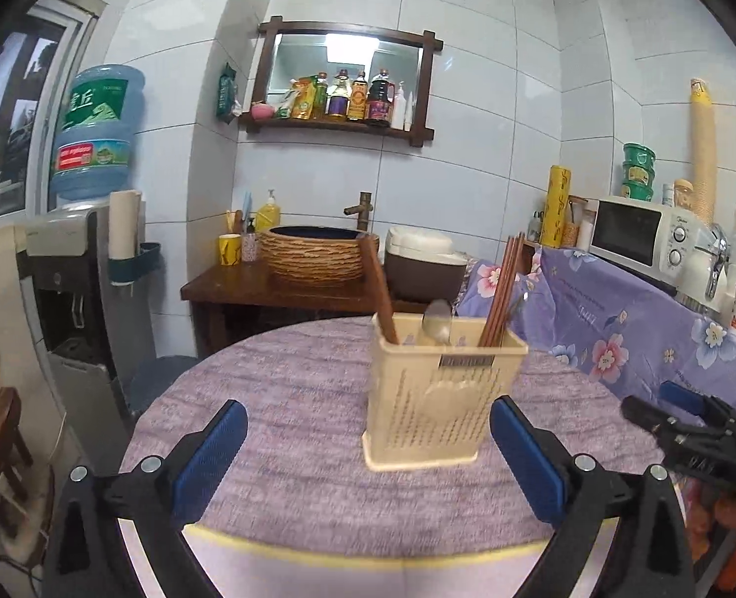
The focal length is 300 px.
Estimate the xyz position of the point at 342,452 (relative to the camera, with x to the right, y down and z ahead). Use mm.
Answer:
(-29, 172, 309)

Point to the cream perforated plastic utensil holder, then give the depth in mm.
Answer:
(437, 403), 260 mm

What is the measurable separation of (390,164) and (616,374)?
3.630 ft

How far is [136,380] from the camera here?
699 millimetres

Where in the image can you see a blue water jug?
[96, 131]

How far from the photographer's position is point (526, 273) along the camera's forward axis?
127.0 centimetres

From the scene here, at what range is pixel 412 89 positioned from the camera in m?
1.057

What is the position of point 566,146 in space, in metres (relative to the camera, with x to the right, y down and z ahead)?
(0.978, -0.771, 1.127)

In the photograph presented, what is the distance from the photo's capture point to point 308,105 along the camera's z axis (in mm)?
957

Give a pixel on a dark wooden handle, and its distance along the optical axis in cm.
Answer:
(380, 294), 26.1 cm

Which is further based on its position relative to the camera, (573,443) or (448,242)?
(448,242)

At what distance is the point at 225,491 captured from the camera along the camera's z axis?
0.751 feet

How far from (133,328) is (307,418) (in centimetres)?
73.4

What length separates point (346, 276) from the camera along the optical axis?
87.7 centimetres

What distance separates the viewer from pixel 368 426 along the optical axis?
0.323 metres

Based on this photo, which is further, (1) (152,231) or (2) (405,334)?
(1) (152,231)

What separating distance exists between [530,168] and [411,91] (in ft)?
2.154

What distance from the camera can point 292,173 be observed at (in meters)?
1.124

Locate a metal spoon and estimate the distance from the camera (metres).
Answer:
(437,323), 0.290 metres

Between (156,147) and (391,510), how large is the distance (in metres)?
1.028

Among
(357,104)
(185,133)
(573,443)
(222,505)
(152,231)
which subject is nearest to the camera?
(222,505)
